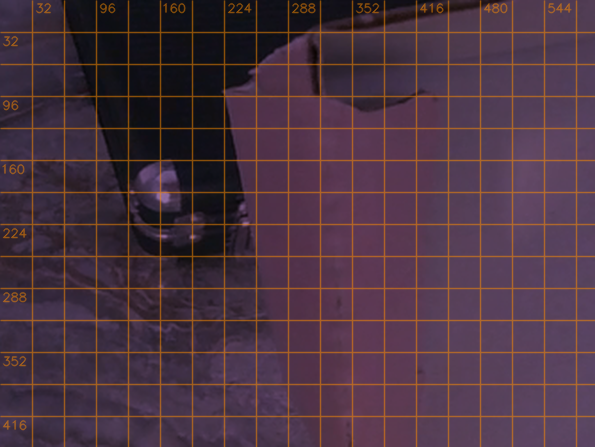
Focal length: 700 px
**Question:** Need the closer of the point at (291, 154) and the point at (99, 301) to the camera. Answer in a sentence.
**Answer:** The point at (291, 154) is in front.

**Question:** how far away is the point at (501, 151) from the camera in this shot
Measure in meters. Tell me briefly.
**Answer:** Estimated at 0.090 meters.

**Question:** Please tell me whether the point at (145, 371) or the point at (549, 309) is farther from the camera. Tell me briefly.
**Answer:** The point at (145, 371), I'd say.

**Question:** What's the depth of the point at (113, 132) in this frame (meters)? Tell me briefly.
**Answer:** 0.321 meters from the camera.

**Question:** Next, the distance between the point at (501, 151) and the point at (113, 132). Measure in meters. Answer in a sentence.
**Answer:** That's roughly 0.257 meters.

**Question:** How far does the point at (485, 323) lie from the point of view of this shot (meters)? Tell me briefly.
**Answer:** Estimated at 0.102 meters.

